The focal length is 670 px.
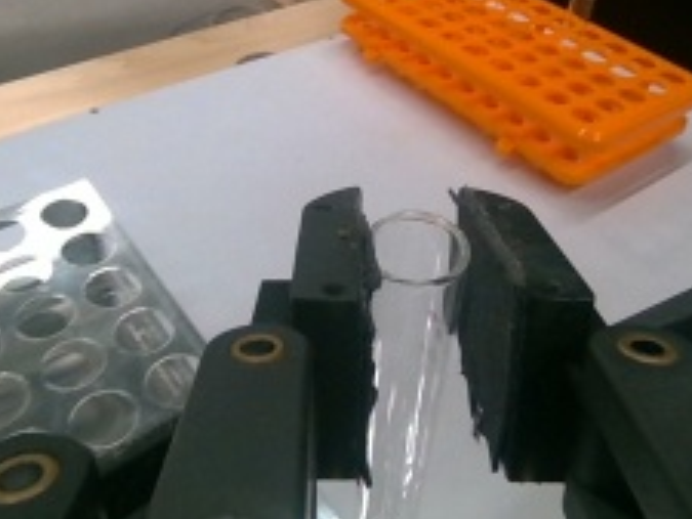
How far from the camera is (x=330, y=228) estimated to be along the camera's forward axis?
0.098 meters

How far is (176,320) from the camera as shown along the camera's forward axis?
221 millimetres

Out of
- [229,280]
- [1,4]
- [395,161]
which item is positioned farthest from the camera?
[1,4]

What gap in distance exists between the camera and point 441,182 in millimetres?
405

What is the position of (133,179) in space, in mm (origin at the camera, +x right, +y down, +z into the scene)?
(-124, -47, 387)

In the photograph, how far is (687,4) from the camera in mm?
1068

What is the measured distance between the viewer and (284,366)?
0.072 m

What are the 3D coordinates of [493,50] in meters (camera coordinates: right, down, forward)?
(0.096, -0.136, 0.431)

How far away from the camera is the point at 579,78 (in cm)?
41.4

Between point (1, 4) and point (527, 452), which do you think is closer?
point (527, 452)

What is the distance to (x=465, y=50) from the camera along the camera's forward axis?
1.427 ft

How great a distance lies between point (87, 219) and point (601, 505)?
0.726ft

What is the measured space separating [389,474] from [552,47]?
0.391 metres

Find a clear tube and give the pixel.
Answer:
[410,360]

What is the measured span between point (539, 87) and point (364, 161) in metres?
0.115

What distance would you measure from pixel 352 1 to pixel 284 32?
10.9 cm

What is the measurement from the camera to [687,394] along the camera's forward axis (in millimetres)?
67

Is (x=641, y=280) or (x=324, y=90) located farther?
(x=324, y=90)
